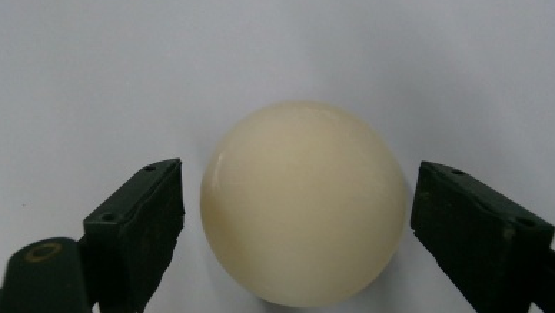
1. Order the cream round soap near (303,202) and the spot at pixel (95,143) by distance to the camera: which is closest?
the cream round soap near (303,202)
